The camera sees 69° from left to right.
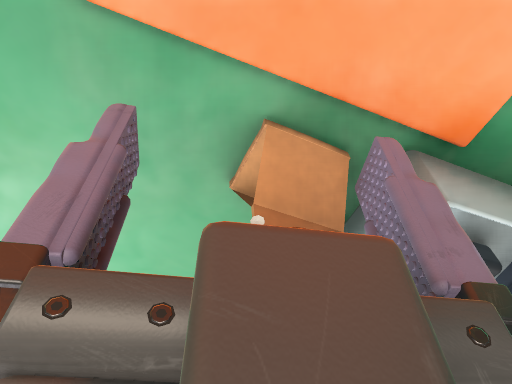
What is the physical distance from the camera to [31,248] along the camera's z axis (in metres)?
0.083

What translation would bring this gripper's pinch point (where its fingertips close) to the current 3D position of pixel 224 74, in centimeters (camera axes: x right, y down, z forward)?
(-1.3, -3.5, 1.0)

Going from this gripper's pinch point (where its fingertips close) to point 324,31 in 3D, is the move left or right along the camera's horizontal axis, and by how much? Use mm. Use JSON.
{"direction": "right", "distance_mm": 28}

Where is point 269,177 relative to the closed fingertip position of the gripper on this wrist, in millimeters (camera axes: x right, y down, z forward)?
(7, 11, 13)

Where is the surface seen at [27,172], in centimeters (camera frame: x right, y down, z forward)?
(-11.7, -1.0, 19.3)

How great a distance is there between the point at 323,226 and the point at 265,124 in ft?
0.181

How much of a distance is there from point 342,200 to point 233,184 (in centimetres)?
5.7

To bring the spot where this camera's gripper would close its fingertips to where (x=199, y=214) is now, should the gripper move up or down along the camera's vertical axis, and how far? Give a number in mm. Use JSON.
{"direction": "down", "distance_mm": 31}

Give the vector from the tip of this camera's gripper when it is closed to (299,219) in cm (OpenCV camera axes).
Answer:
(2.0, 3.0, 1.2)

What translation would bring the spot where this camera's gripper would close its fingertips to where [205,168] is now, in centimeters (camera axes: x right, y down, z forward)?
(-2.6, 0.5, 4.2)

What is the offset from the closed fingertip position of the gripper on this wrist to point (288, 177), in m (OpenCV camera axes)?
(0.016, 0.011, 0.017)

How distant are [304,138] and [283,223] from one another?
0.156ft

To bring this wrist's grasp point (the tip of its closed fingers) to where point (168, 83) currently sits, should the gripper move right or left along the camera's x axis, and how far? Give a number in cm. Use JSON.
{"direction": "left", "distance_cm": 3.9}

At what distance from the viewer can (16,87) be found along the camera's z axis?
0.164 m

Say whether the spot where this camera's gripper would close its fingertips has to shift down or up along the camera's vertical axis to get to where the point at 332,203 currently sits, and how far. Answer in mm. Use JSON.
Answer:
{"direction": "down", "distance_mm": 23}

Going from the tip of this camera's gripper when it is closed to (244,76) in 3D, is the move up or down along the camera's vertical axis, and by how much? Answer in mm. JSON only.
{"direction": "up", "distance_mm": 34}

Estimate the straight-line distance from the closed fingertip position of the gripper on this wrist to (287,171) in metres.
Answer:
0.025

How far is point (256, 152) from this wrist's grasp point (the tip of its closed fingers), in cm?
2.7

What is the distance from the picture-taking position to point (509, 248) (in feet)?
0.840

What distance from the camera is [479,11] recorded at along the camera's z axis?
151mm
